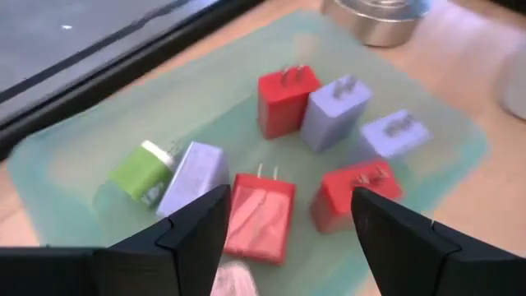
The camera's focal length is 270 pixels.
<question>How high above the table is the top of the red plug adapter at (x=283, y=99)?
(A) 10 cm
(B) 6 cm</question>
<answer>(B) 6 cm</answer>
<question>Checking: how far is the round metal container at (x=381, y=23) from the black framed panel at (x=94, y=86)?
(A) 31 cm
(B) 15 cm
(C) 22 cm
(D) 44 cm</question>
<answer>(A) 31 cm</answer>
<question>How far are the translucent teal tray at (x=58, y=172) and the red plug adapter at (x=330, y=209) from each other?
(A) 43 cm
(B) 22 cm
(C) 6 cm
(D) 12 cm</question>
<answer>(B) 22 cm</answer>
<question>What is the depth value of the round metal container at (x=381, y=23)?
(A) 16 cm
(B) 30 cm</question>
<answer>(B) 30 cm</answer>
